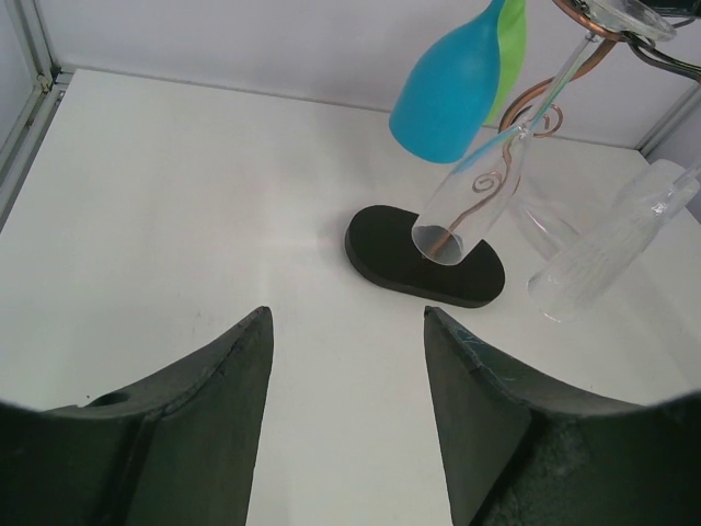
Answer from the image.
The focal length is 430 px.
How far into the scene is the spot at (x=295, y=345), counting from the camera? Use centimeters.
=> 44.5 centimeters
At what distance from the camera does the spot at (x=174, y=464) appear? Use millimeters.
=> 67 millimeters
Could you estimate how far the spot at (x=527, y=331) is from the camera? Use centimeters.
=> 53.7 centimeters
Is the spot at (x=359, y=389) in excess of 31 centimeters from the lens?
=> yes
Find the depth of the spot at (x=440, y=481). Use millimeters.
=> 398 millimeters
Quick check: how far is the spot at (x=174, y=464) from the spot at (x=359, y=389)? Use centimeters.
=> 38.1 centimeters
